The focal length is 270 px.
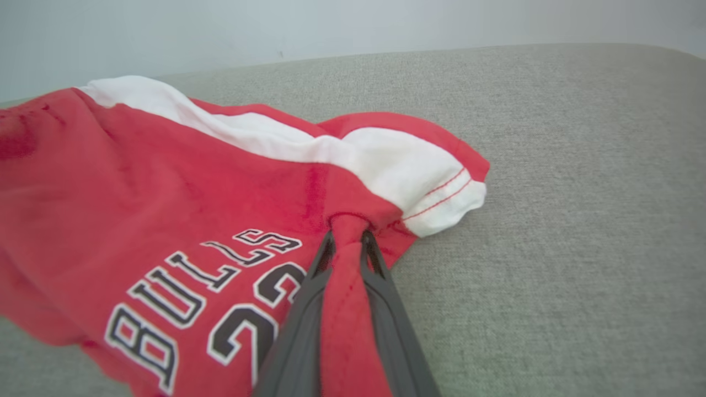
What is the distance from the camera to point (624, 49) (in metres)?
0.218

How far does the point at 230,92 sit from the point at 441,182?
0.669 feet

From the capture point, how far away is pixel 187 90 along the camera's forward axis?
24.1cm

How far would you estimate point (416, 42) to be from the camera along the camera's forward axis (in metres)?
0.466

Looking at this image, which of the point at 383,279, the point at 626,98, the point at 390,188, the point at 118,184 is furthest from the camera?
the point at 626,98

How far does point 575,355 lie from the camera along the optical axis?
87 mm

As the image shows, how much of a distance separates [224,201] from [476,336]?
11.6 cm

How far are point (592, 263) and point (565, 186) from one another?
0.041 m

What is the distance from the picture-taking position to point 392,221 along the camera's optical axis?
0.099 metres

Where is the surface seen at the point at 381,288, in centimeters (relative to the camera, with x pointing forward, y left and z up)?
(7.1, -0.8, -1.8)

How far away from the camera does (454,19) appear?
1.412ft

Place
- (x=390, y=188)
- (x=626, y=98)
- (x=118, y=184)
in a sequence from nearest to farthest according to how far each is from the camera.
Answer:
(x=390, y=188), (x=118, y=184), (x=626, y=98)

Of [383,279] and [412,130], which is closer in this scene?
[383,279]

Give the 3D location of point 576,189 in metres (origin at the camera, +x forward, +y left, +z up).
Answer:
(0.125, -0.108, 0.015)

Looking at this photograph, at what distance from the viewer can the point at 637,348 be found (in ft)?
0.279

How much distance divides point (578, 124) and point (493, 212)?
0.302 ft

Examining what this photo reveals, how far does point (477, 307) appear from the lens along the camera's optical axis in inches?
3.87

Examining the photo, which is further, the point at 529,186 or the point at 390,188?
the point at 529,186

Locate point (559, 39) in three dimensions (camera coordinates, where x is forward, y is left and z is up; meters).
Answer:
(0.436, -0.353, 0.306)

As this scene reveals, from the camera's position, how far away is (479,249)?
11.2 centimetres

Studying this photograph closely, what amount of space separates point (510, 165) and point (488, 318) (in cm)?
8.4

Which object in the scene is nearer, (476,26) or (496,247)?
(496,247)

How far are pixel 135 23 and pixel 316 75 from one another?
474 mm
